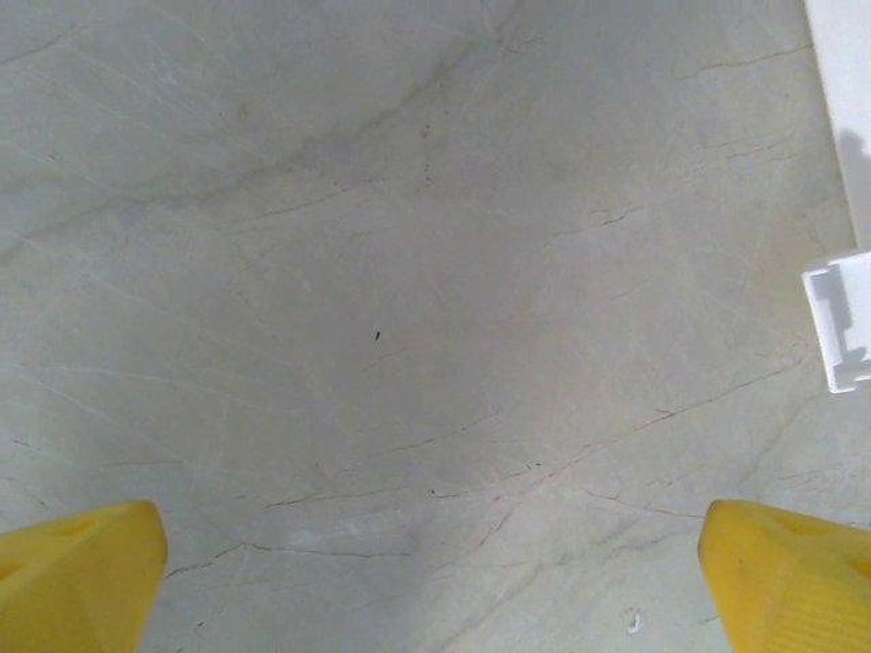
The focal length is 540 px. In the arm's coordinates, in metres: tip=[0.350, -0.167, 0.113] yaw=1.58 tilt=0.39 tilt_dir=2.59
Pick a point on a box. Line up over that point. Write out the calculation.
Box: at (837, 320)
Where the gripper would land: (371, 396)
Offset right in the image ≈ 0.157 m
Offset up in the image ≈ 0.026 m
Image right, in the arm's axes = (cos(yaw), sin(yaw)) = (cos(1.58), sin(1.58)) = (-0.009, 1.000)
Image up, in the arm's axes = (-sin(yaw), cos(yaw)) = (-1.000, -0.009)
Move = offset right × image right + offset up × image up = 0.157 × (-0.009, 1.000) + 0.026 × (-1.000, -0.009) = (-0.027, 0.157) m
Goal = tip + move = (0.350, -0.167) + (-0.027, 0.157) = (0.323, -0.010) m
Distance to move = √((-0.027)² + 0.157²) = 0.159 m
Already lined up (within 0.02 m)? 0.159 ≥ 0.02, so no
